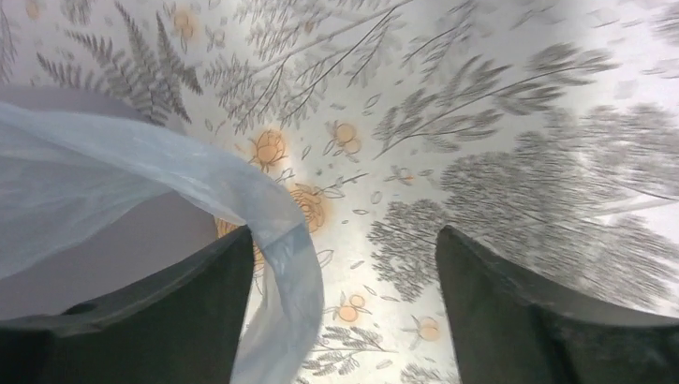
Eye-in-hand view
Between point [346, 212] and point [653, 78], which is at greater depth?
point [346, 212]

Between point [315, 383] and point [236, 38], which is at greater depth?
point [315, 383]

depth from camera for point [610, 37]
0.164m

